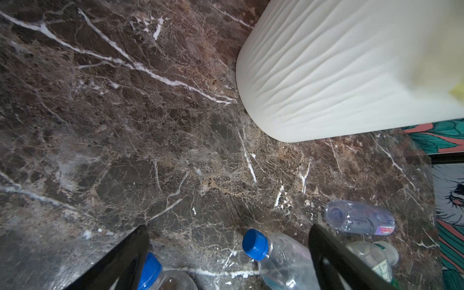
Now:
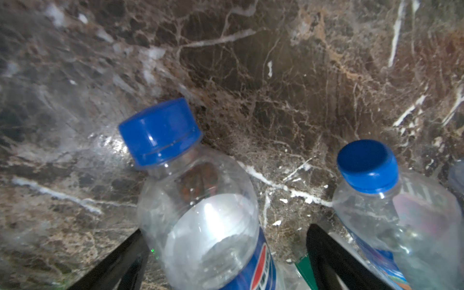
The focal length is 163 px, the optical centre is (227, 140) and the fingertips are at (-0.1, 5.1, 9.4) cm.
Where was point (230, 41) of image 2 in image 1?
[171, 208]
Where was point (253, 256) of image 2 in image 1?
out of view
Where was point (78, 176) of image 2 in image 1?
out of view
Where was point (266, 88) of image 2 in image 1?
[195, 221]
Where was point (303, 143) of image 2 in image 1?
[226, 240]
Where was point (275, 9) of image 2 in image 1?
[189, 186]
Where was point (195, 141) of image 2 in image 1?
[160, 272]
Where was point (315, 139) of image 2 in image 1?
[232, 234]
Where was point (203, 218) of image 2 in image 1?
out of view
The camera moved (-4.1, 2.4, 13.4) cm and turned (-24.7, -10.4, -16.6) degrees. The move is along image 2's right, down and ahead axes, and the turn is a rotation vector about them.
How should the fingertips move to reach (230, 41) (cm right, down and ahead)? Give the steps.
Same point in image 1: (171, 208)
Lens distortion: small, but non-square pixels can throw off triangulation
Depth ≈ 9.9 cm
Right of the camera ≈ 0.2 cm
Down from the camera ≈ -5.6 cm
From the fingertips = (right, down, depth) - fingertips = (0.2, -5.6, 9.9) - (-0.1, 5.1, 9.4) = (0.3, -10.7, 0.5) cm
Between the fingers? no
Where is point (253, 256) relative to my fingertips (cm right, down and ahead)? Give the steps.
Same point in image 1: out of view, so can't triangulate
Depth ≈ 7.9 cm
Right of the camera ≈ 1.3 cm
Down from the camera ≈ 5.3 cm
From the fingertips = (right, down, depth) - fingertips = (1.3, 5.3, 7.9) - (-0.1, 5.1, 9.4) = (1.4, 0.2, -1.5) cm
Between the fingers? yes
